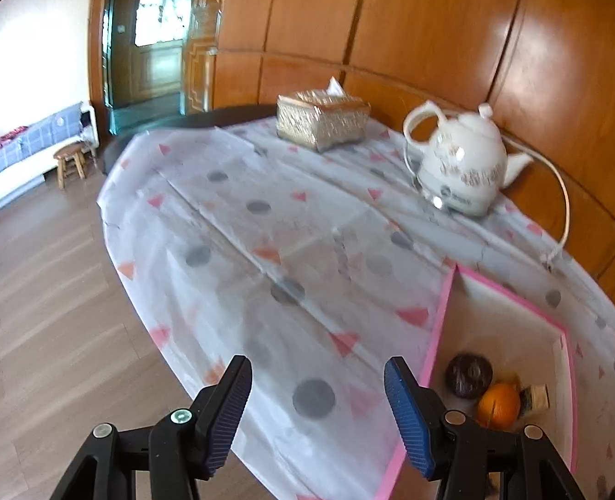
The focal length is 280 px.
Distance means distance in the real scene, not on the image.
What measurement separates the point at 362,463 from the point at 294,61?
950 millimetres

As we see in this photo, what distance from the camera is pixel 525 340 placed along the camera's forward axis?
0.239 metres

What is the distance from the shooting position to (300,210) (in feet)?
1.173

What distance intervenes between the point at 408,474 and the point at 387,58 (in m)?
0.751

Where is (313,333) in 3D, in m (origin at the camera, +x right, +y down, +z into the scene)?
(0.004, 0.068, 0.222)

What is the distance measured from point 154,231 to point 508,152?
0.618 meters

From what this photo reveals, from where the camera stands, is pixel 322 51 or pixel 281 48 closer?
pixel 322 51

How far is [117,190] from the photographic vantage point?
339 mm

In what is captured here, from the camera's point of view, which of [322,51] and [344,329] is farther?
[322,51]

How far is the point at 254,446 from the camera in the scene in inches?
6.60

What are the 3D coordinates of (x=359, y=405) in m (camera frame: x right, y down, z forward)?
(0.038, 0.112, 0.180)

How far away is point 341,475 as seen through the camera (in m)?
0.144

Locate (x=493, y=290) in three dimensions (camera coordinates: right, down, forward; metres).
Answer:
(0.208, 0.039, 0.263)

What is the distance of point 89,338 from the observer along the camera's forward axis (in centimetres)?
65.4

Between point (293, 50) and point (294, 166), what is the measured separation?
562 mm

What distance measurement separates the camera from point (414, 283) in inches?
11.27

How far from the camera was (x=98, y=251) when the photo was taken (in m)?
0.912

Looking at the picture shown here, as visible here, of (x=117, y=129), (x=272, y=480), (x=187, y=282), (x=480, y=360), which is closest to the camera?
(x=272, y=480)

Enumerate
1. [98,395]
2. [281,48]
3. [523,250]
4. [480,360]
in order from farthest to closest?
1. [281,48]
2. [98,395]
3. [523,250]
4. [480,360]

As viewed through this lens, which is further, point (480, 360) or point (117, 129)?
point (117, 129)

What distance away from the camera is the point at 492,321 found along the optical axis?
256 mm

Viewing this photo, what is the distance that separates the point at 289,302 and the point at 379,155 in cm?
42.0

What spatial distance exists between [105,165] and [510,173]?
2.491 feet
